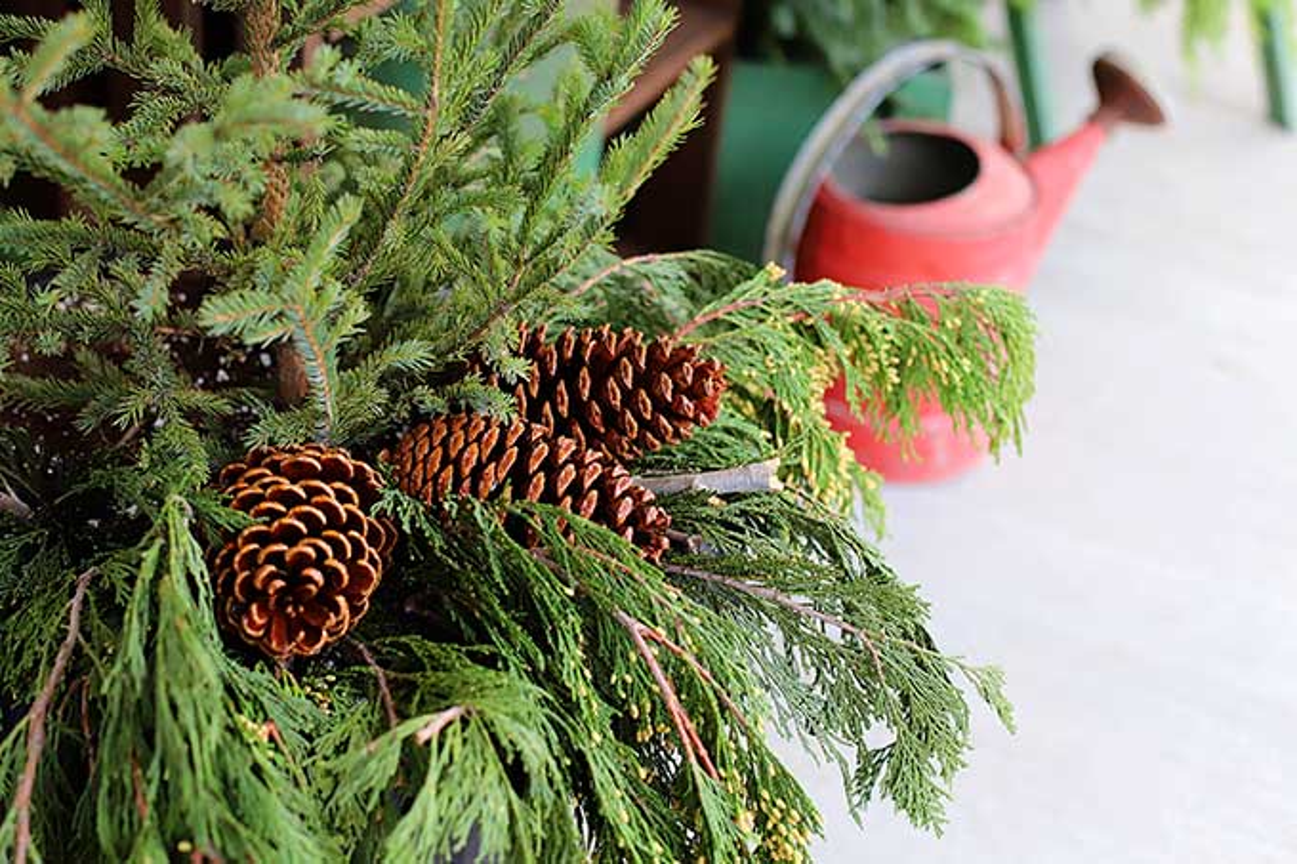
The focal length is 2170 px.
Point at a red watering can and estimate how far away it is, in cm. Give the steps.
Position in the image: (933, 214)
Endpoints: (830, 420), (1101, 58)
Apparent size = √((1101 - 830)² + (420 - 58)²) = 452 px
Actual size ≈ 29.9 cm
Distance from the camera = focal length · actual size / apparent size = 2170 · 29.9 / 452 = 143.5 cm
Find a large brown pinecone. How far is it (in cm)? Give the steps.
Position in the image: (527, 472)
Endpoints: (401, 441), (668, 517)
Apparent size = √((668 - 401)² + (517 - 441)²) = 278 px
Actual size ≈ 12.0 cm
Distance from the camera = focal length · actual size / apparent size = 2170 · 12.0 / 278 = 93.7 cm
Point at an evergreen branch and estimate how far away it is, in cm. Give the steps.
Position in the image: (798, 609)
Endpoints: (664, 565), (943, 658)
Apparent size = √((943 - 664)² + (658 - 565)²) = 294 px
Actual size ≈ 13.0 cm
Distance from the camera = focal length · actual size / apparent size = 2170 · 13.0 / 294 = 96.0 cm
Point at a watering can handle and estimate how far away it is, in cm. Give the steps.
Position in the image: (857, 117)
Endpoints: (765, 226), (985, 54)
Apparent size = √((985 - 765)² + (226 - 54)²) = 279 px
Actual size ≈ 17.8 cm
Distance from the camera = focal length · actual size / apparent size = 2170 · 17.8 / 279 = 138.4 cm
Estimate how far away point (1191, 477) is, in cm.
152.2
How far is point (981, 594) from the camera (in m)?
1.369
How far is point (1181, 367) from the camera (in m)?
1.657
